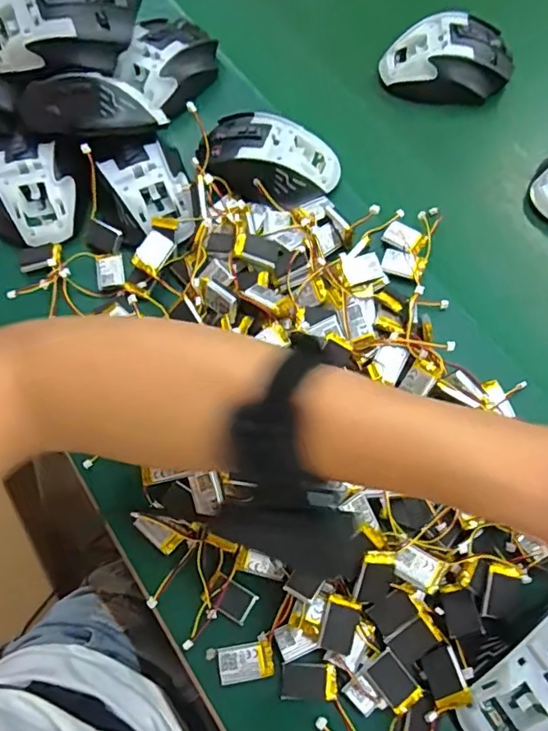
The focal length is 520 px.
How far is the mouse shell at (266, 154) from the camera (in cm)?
41.9
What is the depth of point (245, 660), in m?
0.309
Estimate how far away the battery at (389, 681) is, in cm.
30.1
